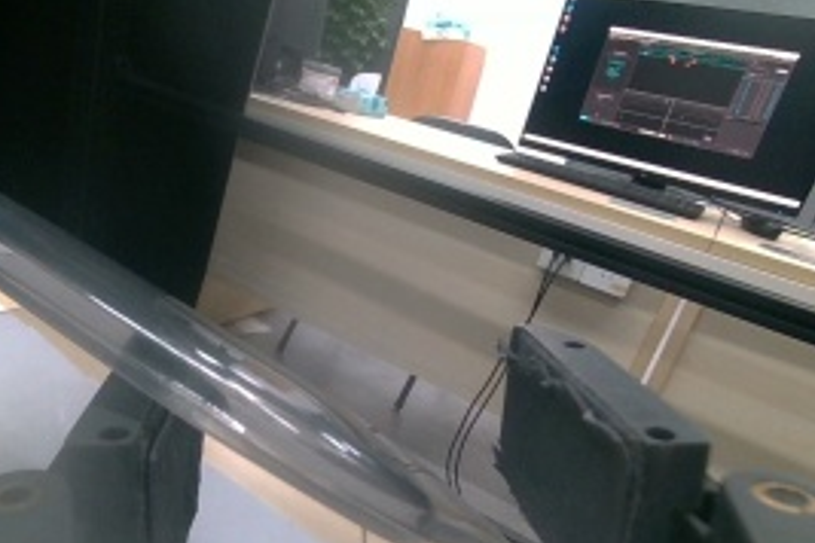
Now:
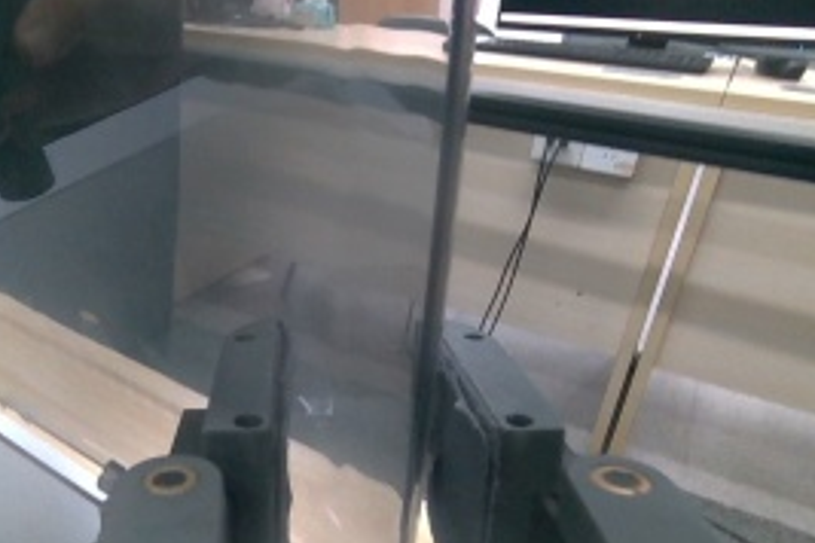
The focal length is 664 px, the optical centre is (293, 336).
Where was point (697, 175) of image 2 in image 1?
[680, 307]
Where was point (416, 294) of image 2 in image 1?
moved
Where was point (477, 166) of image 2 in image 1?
[487, 264]
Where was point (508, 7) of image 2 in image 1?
[532, 129]
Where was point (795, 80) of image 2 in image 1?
[771, 240]
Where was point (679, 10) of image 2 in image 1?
[680, 160]
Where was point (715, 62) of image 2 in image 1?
[706, 211]
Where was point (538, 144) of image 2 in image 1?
[545, 256]
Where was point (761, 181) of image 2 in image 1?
[735, 321]
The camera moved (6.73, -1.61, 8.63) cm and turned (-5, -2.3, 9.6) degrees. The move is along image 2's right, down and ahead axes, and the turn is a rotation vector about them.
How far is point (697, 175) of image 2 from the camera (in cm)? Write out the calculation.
Match in image 1: (680, 307)
Lens distortion: small
With the camera's turn undone = (680, 307) rotated by (5, 2.3, -9.6) degrees = (706, 178)
Disparity in x = 706 - 697 = 9 px, too small to triangulate
Depth ≈ 106.4 cm
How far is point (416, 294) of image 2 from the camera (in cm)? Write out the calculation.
Match in image 1: it moved, so can't triangulate
Depth ≈ 8.3 cm
